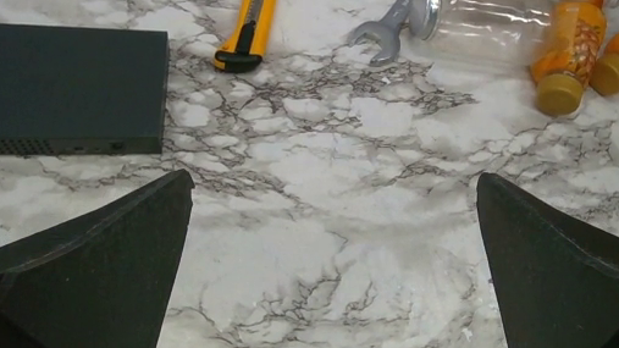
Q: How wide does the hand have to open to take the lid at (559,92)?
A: 3.9 centimetres
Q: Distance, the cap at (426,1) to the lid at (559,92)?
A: 14.8 centimetres
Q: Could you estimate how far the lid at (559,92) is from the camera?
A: 43.9 centimetres
